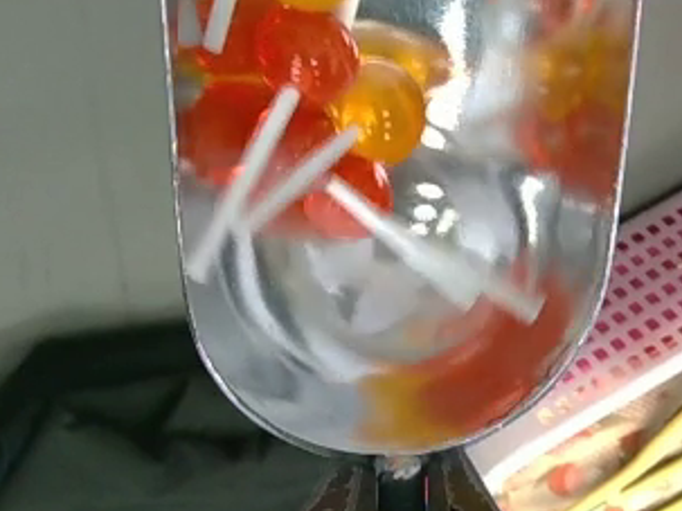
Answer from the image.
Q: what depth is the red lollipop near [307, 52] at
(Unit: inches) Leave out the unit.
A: 4.2
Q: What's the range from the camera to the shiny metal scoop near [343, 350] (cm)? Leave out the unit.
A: 11.9
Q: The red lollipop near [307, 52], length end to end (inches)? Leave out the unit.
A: 0.5
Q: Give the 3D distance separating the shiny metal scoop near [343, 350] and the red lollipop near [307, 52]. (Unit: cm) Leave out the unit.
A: 3.8
